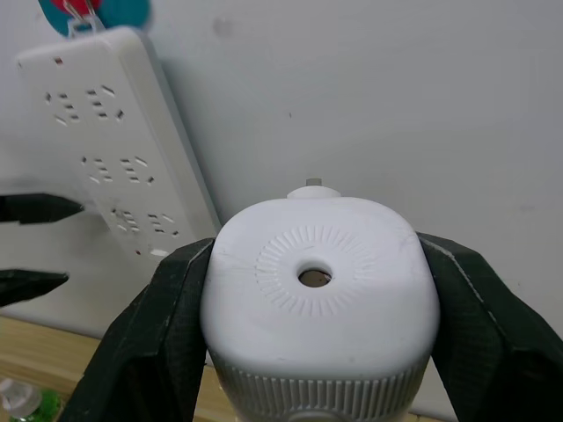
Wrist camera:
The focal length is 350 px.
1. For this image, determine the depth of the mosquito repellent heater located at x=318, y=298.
Approximately 75 mm.
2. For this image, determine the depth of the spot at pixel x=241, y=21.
Approximately 175 mm.
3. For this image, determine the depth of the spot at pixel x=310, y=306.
Approximately 73 mm.
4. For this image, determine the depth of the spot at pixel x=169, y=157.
Approximately 191 mm.
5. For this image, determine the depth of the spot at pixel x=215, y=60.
Approximately 188 mm.
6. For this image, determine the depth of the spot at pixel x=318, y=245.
Approximately 87 mm.
